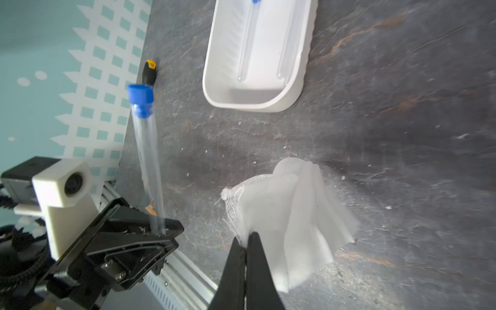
TCP to the blue cap at pixel x=140, y=92 along tool axis:
2.2 in
the blue cap at pixel x=140, y=92 side-to-side offset:
left: 2.8 in
